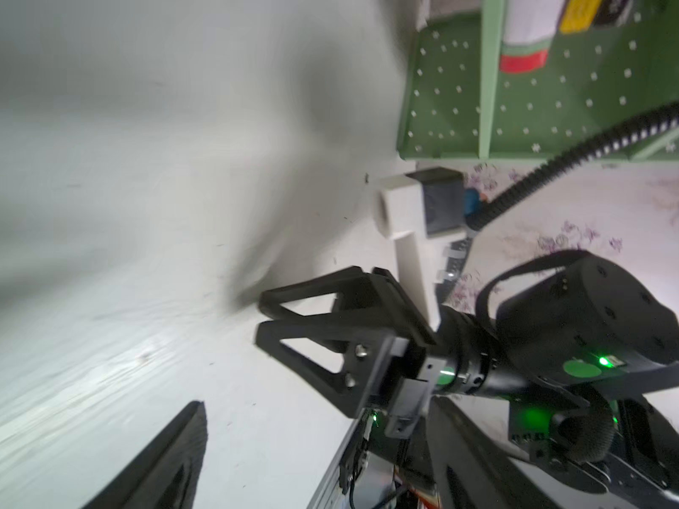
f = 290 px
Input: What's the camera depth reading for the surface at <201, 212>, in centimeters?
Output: 14.7 centimetres
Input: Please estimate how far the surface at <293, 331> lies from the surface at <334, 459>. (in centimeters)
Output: 31.5 centimetres
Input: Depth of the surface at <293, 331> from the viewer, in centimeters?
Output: 17.8 centimetres
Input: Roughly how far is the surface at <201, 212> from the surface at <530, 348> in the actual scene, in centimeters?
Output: 21.7 centimetres
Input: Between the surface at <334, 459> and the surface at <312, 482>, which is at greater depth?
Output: the surface at <334, 459>
